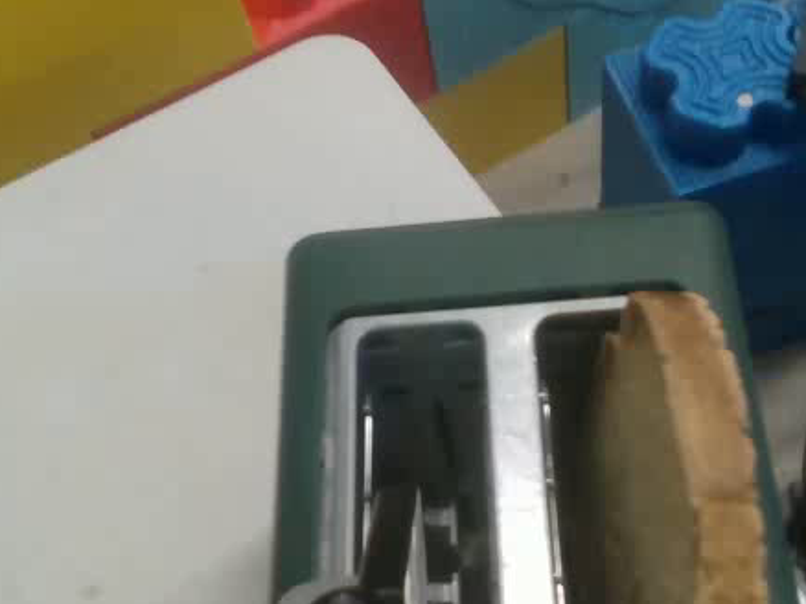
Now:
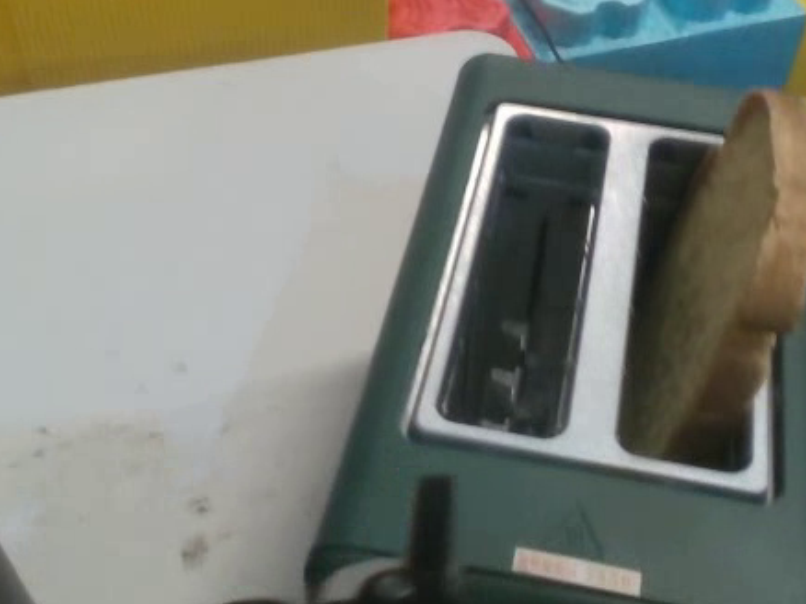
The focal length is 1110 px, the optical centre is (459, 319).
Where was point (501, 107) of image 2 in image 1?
[347, 323]
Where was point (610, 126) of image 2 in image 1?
[480, 319]
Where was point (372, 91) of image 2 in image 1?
[223, 153]
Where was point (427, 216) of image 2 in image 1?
[286, 522]
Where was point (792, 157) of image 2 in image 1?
[704, 451]
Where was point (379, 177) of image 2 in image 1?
[256, 269]
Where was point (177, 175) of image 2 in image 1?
[28, 333]
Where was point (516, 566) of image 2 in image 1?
out of view
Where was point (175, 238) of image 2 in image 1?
[45, 419]
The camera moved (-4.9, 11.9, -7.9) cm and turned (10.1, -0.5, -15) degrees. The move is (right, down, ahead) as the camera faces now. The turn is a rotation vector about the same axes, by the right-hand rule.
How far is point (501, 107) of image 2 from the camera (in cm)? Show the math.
In image 1: (347, 323)
Lens distortion: small
Corrected for the turn = (347, 323) rotated by (-10.1, 0.5, 15) degrees = (332, 490)
Disparity in y = 490 - 107 = 383 px
Pixels from centre = 490 - 319 = 171 px
Depth = (focal length · move down - pixels from centre · move ahead) / disparity = (1110 · 11.9 - 171 · (-7.9)) / 383 = (13209 - (-1350.9)) / 383 = 14559.9 / 383 = 38.0 cm
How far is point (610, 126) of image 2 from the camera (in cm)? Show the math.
In image 1: (480, 319)
Lens distortion: small
Corrected for the turn = (480, 319) rotated by (-10.1, 0.5, 15) degrees = (463, 521)
Disparity in y = 521 - 126 = 395 px
Pixels from centre = 521 - 319 = 202 px
Depth = (focal length · move down - pixels from centre · move ahead) / disparity = (1110 · 11.9 - 202 · (-7.9)) / 395 = (13209 - (-1595.8)) / 395 = 14804.8 / 395 = 37.5 cm
